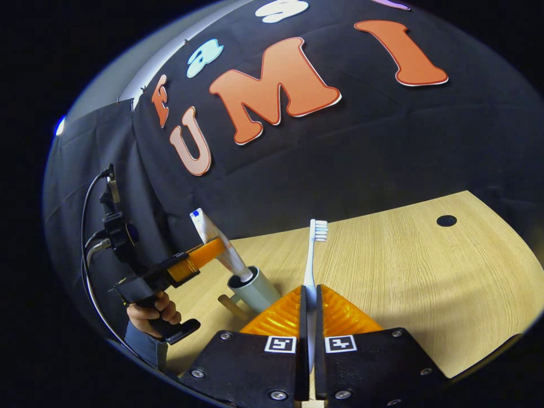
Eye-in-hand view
Prompt: distance camera the spot at (314, 175)
A: 94.6 in
B: 9.3 in
C: 20.1 in
D: 43.6 in
Response: C: 20.1 in

Prompt: Calculate the distance from the spot at (373, 108) to the spot at (254, 221).
A: 50.5 in
B: 24.3 in
Response: B: 24.3 in

Prompt: Does the spot at (356, 117) appear closer to the camera than the spot at (216, 304) in this picture?
A: Yes
B: No
Response: A: Yes

Prompt: Would you say the spot at (290, 257) lies more than 10 in from where the camera is?
A: Yes
B: No
Response: A: Yes

Prompt: Which of the two, the spot at (373, 108) or the spot at (379, 223), is further from the camera?
A: the spot at (379, 223)
B: the spot at (373, 108)
Response: A: the spot at (379, 223)

